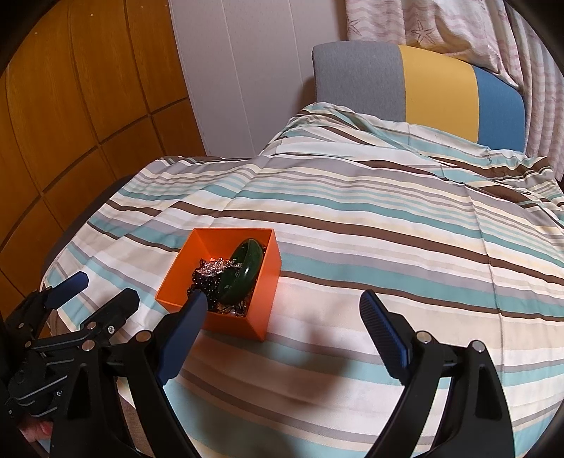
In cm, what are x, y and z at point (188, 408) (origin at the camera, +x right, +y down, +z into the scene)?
(-8.6, 15.9, 13.9)

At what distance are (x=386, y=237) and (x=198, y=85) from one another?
60.00 inches

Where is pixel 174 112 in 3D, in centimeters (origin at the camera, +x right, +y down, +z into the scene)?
(-70.3, -81.5, 113.0)

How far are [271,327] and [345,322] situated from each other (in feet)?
0.23

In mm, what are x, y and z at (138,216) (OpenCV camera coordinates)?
(-308, -44, 393)

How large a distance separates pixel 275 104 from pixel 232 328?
1.29m

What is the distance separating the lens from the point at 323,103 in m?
0.74

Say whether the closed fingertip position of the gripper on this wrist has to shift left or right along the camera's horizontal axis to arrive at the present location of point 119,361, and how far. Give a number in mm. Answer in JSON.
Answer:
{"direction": "left", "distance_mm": 60}

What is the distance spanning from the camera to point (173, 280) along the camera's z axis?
0.20 metres

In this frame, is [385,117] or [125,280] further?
[385,117]

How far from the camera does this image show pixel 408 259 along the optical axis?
0.23m

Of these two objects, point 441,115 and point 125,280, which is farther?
point 441,115

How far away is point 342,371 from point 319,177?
0.31 meters

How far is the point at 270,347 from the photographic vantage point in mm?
183

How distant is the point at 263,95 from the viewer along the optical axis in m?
1.10

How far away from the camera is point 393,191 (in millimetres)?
321

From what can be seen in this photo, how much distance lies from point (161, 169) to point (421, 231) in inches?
25.02

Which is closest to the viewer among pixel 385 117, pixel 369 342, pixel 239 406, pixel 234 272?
pixel 239 406

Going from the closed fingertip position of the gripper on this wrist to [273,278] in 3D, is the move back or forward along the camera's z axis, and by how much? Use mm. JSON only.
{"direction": "forward", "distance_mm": 88}

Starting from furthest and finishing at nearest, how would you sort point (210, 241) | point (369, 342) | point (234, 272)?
point (210, 241) → point (234, 272) → point (369, 342)

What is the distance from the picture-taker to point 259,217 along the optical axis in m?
0.31

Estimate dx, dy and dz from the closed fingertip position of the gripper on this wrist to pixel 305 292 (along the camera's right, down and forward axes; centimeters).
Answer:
(2.4, 2.3, 9.3)

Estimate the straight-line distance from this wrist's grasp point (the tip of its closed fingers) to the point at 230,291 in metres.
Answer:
0.07

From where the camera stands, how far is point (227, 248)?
0.25 meters

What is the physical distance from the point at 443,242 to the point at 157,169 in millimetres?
685

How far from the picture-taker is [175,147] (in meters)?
1.22
